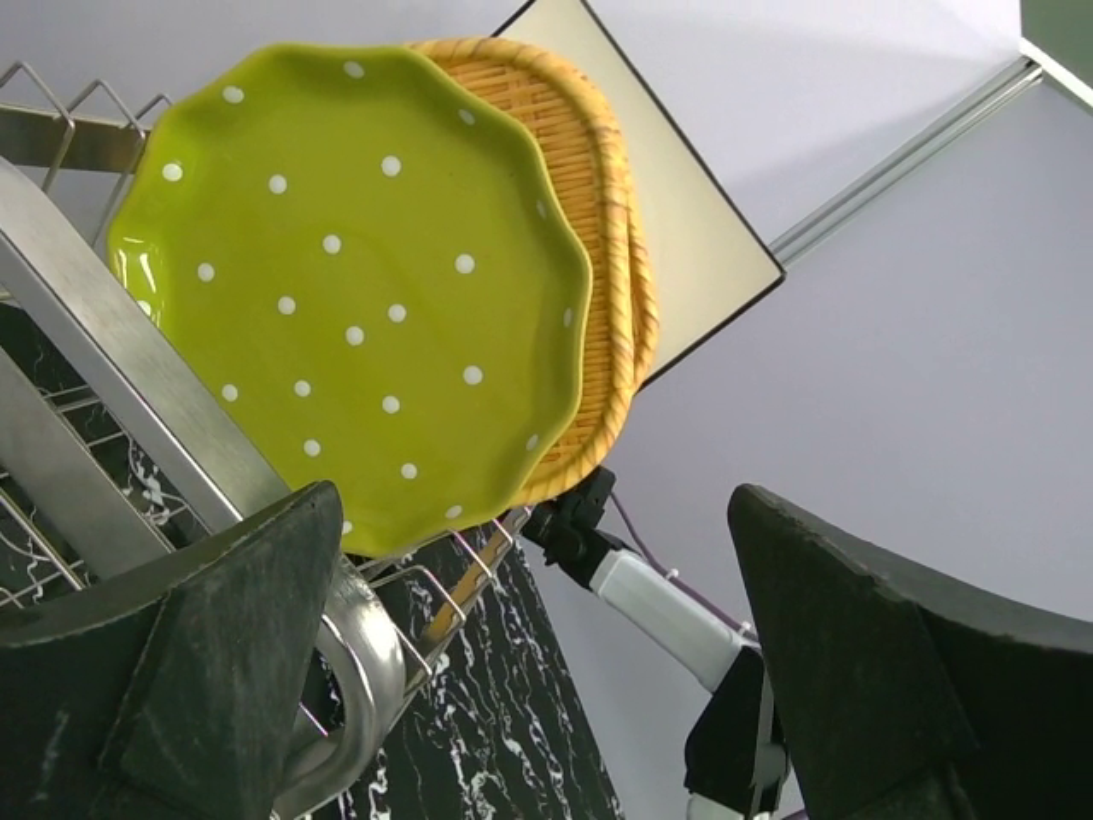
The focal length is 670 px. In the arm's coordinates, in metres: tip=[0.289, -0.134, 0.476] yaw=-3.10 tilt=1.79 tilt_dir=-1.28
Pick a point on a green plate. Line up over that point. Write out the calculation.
Green plate: pixel (344, 234)
Spot straight below the gripper: (382, 613)
Offset right in the picture ≈ -0.068 m
Offset up in the picture ≈ 0.143 m
Picture right, in the arm's axes = (cos(yaw), sin(yaw)) = (cos(-3.10), sin(-3.10)) = (-0.999, -0.042)
Picture up, in the arm's axes = (-sin(yaw), cos(yaw)) = (0.042, -0.999)
Move = offset right * picture right + offset up * picture up = -0.068 * (-0.999, -0.042) + 0.143 * (0.042, -0.999) = (0.074, -0.140) m
New position = tip + move = (0.289, -0.134) + (0.074, -0.140) = (0.363, -0.274) m
Distance to move = sqrt(0.074^2 + (-0.140)^2) = 0.158 m
Lined up already (within 0.02 m)? 0.158 >= 0.02, so no
